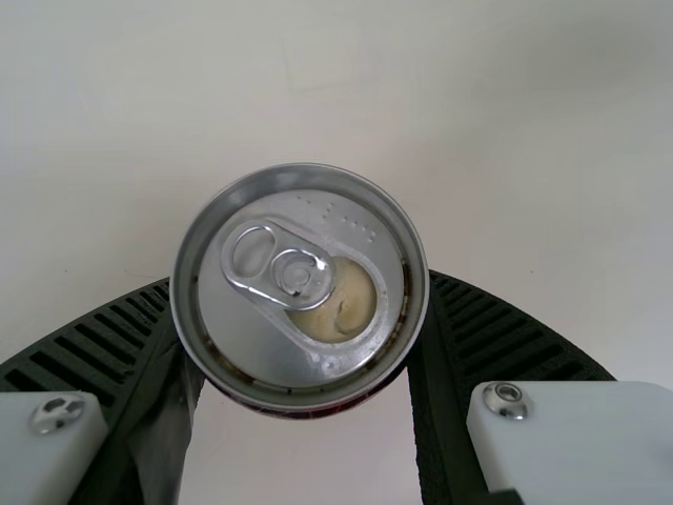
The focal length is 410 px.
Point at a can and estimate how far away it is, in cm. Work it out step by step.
Position in the image: (265, 251)
Opposite edges: (244, 404), (355, 173)
Apparent size = sqrt((355 - 244)**2 + (404 - 173)**2) = 256 px
True size ~ 6.3 cm
Distance = focal length * true size / apparent size = 410 * 6.3 / 256 = 10.1 cm
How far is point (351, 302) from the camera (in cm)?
10.2
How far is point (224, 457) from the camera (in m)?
0.219
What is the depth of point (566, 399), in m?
0.068
